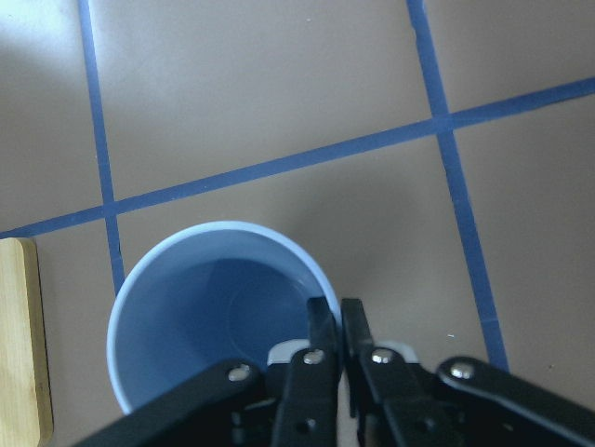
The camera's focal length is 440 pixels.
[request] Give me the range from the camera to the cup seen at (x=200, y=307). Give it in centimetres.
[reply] 21.6
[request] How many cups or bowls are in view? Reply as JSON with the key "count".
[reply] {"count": 1}
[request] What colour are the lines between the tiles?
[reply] The lines between the tiles are blue.
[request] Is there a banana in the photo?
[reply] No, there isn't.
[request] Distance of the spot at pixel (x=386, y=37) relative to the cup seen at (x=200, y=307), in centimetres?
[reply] 19.5
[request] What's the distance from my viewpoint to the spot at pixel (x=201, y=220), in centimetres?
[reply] 29.6
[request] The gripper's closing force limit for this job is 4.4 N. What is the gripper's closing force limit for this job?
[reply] The closing force limit is 4.4 N.
